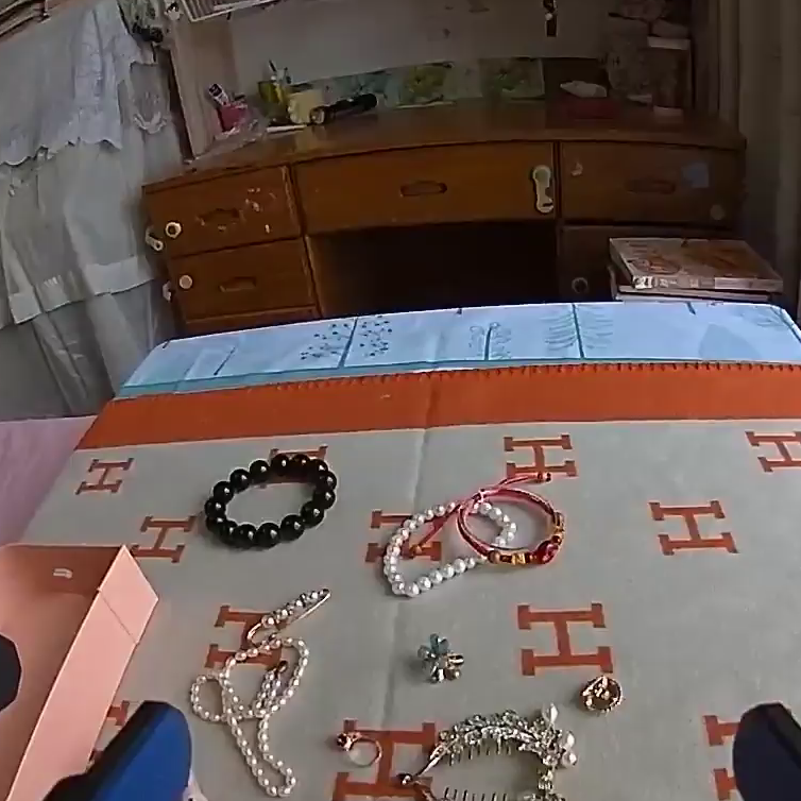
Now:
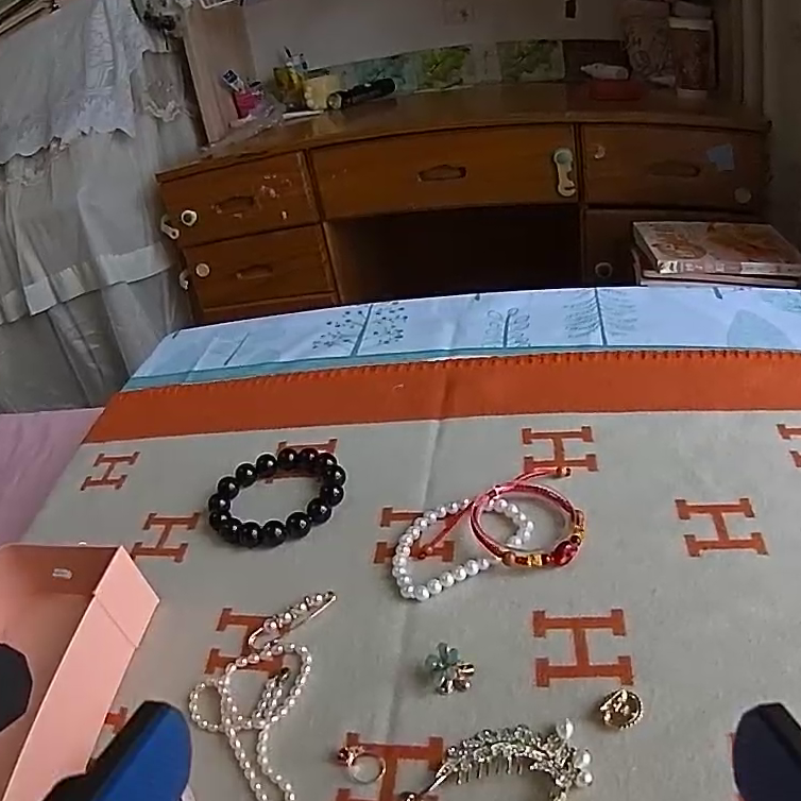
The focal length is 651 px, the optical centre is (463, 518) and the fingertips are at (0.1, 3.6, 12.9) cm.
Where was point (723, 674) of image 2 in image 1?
[698, 660]
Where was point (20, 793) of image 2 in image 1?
[24, 789]
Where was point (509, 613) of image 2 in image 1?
[495, 607]
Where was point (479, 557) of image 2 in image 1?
[465, 556]
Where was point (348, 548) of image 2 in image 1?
[341, 548]
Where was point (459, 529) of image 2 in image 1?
[446, 530]
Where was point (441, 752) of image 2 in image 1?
[434, 736]
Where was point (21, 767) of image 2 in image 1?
[26, 763]
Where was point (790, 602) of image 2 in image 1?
[760, 595]
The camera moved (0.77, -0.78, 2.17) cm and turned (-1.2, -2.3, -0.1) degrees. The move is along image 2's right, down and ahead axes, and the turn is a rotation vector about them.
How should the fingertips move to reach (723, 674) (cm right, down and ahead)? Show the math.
Same point in image 1: (698, 660)
Lens distortion: too large to triangulate
Depth by eye ≈ 28.4 cm
Right of the camera ≈ 12.3 cm
Down from the camera ≈ 7.3 cm
From the fingertips = (right, down, depth) − fingertips = (12.3, 7.3, 28.4) − (0.1, 3.6, 12.9) = (12.2, 3.7, 15.5) cm
Would closing now pinch that exact spot? no
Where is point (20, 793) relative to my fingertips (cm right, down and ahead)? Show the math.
Same point in image 1: (24, 789)
Lens distortion: too large to triangulate
Depth by eye ≈ 23.4 cm
Right of the camera ≈ -20.9 cm
Down from the camera ≈ 12.9 cm
From the fingertips = (right, down, depth) − fingertips = (-20.9, 12.9, 23.4) − (0.1, 3.6, 12.9) = (-21.0, 9.3, 10.5) cm
Would closing now pinch that exact spot? no
